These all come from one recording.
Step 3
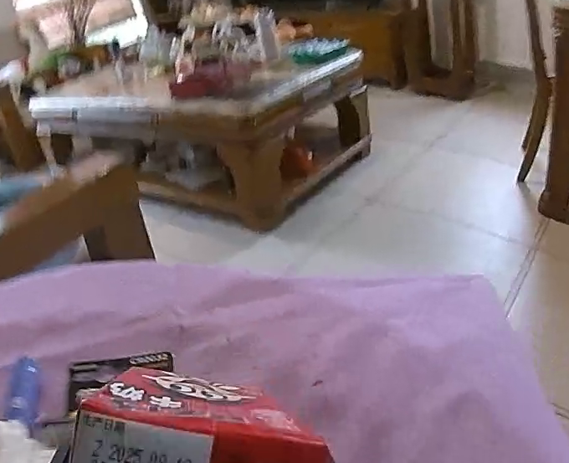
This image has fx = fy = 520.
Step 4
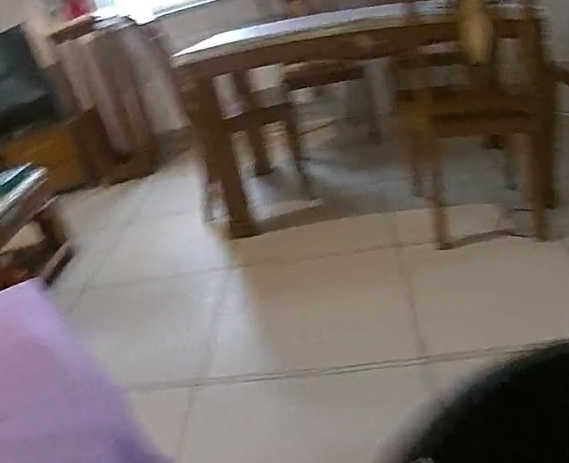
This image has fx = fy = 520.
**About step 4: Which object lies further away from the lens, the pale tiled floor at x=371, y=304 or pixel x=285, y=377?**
pale tiled floor at x=371, y=304

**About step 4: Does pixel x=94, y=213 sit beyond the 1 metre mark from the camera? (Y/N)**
Y

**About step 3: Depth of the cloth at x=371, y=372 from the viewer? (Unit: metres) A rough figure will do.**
0.2

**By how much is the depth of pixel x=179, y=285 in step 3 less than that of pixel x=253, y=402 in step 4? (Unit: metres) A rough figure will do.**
0.9

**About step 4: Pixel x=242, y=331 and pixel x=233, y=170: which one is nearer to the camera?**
pixel x=242, y=331

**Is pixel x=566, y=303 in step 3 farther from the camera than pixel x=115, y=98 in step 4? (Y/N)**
N

